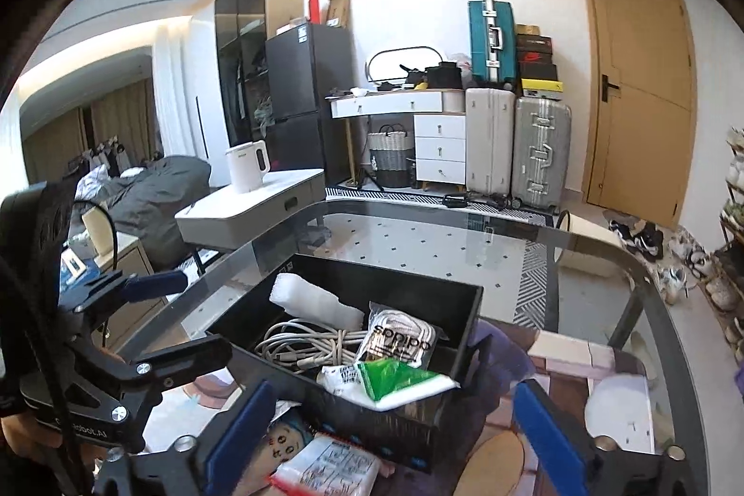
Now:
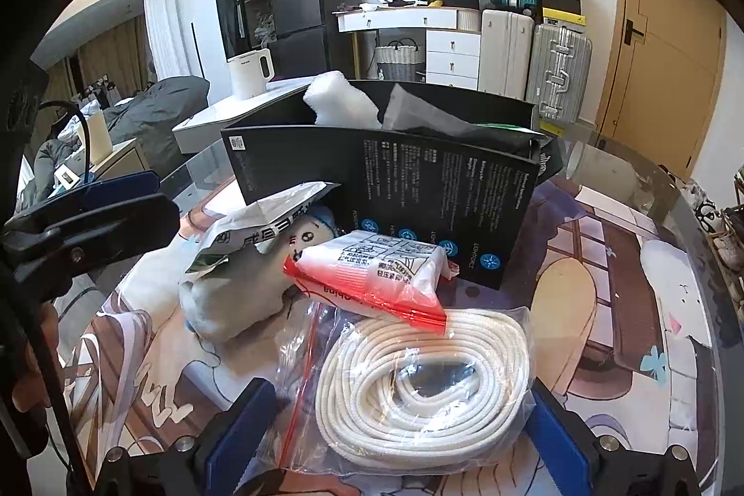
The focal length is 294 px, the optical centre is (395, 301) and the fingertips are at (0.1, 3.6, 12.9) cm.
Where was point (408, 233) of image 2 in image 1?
[355, 439]
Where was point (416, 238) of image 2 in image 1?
[361, 444]
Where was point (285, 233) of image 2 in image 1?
[265, 438]
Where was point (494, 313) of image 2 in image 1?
out of view
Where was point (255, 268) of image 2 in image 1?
[246, 456]
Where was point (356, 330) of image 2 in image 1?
out of view
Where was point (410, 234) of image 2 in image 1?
[357, 440]
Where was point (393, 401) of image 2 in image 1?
out of view
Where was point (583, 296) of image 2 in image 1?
[508, 471]
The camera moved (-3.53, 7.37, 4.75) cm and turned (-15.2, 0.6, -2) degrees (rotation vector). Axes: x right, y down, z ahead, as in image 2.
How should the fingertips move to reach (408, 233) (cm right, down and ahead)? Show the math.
Match in image 1: (355, 439)
Lens distortion: too large to triangulate
Depth ≈ 14.3 cm
Right of the camera = (x − centre x) × depth / focal length = (408 − 395) × 14.3 / 294 = 0.6 cm
Down from the camera = (y − centre y) × depth / focal length = (233 − 301) × 14.3 / 294 = -3.3 cm
Offset = (right, down, depth) − fingertips = (0.6, -3.3, 14.3) − (0.1, 3.6, 12.9) = (0.5, -6.9, 1.4) cm
Is that point where the fingertips would close? no
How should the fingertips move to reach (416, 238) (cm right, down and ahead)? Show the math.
Match in image 1: (361, 444)
Lens distortion: too large to triangulate
Depth ≈ 14.3 cm
Right of the camera = (x − centre x) × depth / focal length = (416 − 395) × 14.3 / 294 = 1.0 cm
Down from the camera = (y − centre y) × depth / focal length = (238 − 301) × 14.3 / 294 = -3.1 cm
Offset = (right, down, depth) − fingertips = (1.0, -3.1, 14.3) − (0.1, 3.6, 12.9) = (0.9, -6.7, 1.4) cm
Is that point where the fingertips would close? no
